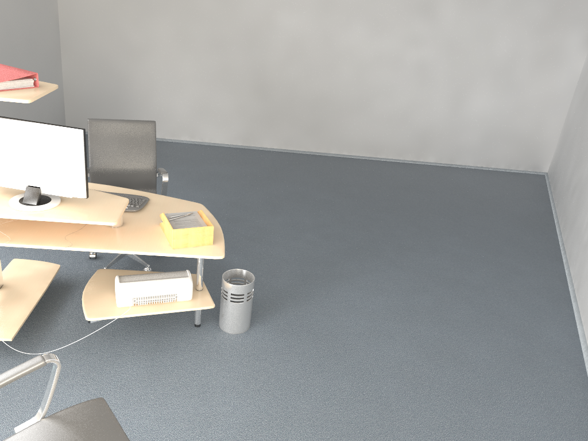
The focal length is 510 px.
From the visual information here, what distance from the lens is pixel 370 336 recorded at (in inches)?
136

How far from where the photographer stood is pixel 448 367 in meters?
3.25

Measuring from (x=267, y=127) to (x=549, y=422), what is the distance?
5.18m

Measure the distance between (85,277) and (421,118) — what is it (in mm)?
5189

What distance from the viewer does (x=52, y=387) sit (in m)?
1.84

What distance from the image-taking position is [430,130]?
7.30 metres

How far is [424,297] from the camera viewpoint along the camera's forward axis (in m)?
4.01

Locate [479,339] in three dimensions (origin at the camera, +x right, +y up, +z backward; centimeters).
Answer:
(130, -83, -358)

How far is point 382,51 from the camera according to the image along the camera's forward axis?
268 inches

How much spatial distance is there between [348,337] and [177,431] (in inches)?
51.6

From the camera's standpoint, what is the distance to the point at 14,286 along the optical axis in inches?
129

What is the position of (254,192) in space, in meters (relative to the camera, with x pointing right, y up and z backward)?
(-0.44, 0.32, -5.66)

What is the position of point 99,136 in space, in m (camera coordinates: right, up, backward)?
(-1.43, 0.62, -3.75)

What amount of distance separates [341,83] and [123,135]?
3.86 meters

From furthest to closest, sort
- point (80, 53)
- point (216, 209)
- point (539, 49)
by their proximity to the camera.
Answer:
point (539, 49) > point (80, 53) > point (216, 209)

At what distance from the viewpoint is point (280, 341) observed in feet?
10.8

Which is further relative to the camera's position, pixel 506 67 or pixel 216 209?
pixel 506 67

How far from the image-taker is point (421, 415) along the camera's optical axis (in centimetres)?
284

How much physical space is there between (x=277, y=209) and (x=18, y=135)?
9.81 ft

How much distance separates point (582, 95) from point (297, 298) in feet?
16.7

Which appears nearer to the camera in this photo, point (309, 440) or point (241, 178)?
point (309, 440)

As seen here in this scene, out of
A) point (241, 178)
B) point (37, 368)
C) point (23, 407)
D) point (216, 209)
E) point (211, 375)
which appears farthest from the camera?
point (241, 178)

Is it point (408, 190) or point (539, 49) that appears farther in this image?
point (539, 49)
